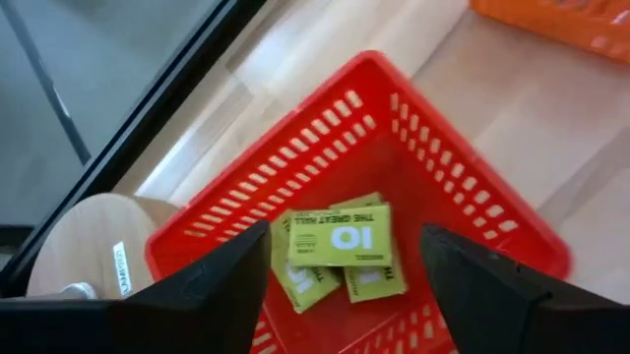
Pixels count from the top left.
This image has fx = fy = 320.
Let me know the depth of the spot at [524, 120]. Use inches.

7.1

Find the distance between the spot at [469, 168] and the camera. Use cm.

12.7

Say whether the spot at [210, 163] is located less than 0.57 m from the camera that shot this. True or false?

true

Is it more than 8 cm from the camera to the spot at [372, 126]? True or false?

true

